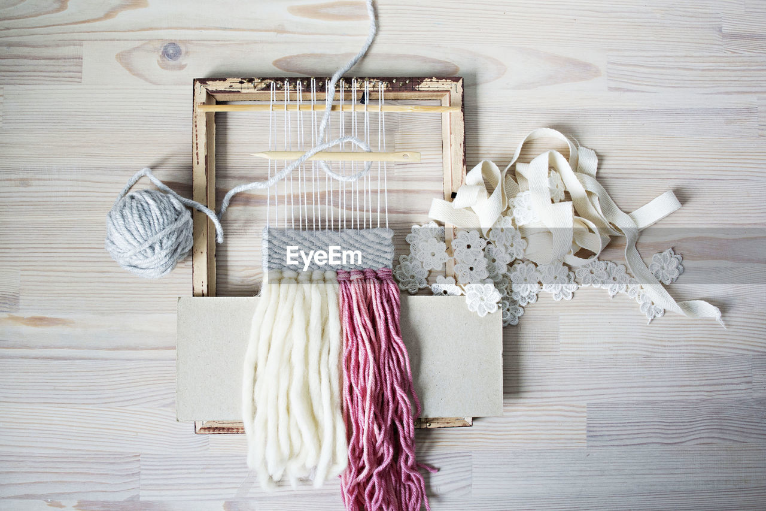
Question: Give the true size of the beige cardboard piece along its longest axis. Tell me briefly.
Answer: Tip to tip, the beige cardboard piece measures about 0.306 m.

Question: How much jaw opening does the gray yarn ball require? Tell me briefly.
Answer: The real width of the gray yarn ball is roughly 0.078 m.

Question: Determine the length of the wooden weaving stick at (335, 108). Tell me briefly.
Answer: Measured end to end, the wooden weaving stick at (335, 108) is approximately 0.252 m.

